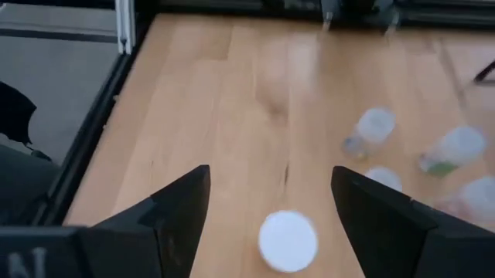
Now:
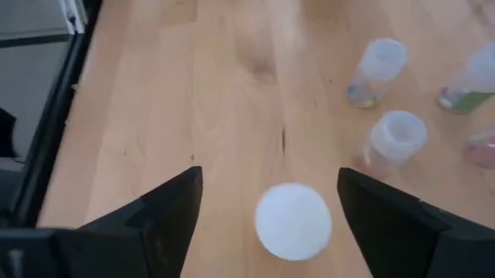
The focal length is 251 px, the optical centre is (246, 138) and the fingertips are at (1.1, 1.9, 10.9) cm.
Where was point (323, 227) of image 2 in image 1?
[311, 247]
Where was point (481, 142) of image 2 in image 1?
[445, 203]
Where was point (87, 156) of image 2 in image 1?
[118, 161]
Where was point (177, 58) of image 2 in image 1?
[206, 88]
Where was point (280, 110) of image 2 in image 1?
[287, 149]
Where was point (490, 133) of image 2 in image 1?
[454, 197]
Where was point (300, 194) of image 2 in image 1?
[296, 221]
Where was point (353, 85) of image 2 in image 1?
[349, 139]
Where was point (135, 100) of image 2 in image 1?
[166, 118]
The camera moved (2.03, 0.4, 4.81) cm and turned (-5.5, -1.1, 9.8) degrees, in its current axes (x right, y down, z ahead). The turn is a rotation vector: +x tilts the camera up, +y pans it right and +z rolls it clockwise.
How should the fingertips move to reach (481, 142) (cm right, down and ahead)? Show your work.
Same point in image 1: (445, 203)
Lens distortion: small
Corrected for the turn = (445, 203) rotated by (5.5, 1.1, -9.8) degrees = (456, 144)
Disparity in x = 456 - 481 = -25 px
Pixels from centre = 456 - 246 = 210 px
Depth = (focal length * move right - pixels from centre * move ahead) / disparity = (251 * 2.03 - 210 * 4.81) / (-25) = (509.53 - 1010.1) / (-25) = -500.57 / (-25) = 20.0 cm
Right of the camera: about 19.1 cm
Down from the camera: about 0.3 cm
Offset = (right, down, depth) - fingertips = (19.1, 0.3, 20.0) - (1.1, 1.9, 10.9) = (18.0, -1.6, 9.1) cm
Is that point where the fingertips would close? no
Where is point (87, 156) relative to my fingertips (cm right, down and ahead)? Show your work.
Same point in image 1: (118, 161)
Lens distortion: small
Corrected for the turn = (118, 161) rotated by (5.5, 1.1, -9.8) degrees = (129, 157)
Disparity in x = 129 - 87 = 42 px
Pixels from centre = 129 - 246 = -117 px
Depth = (focal length * move right - pixels from centre * move ahead) / disparity = (251 * 2.03 - (-117) * 4.81) / 42 = (509.53 - (-562.77)) / 42 = 1072.3 / 42 = 25.5 cm
Right of the camera: about -16.4 cm
Down from the camera: about 1.9 cm
Offset = (right, down, depth) - fingertips = (-16.4, 1.9, 25.5) - (1.1, 1.9, 10.9) = (-17.5, 0.0, 14.6) cm
Is that point where the fingertips would close? no
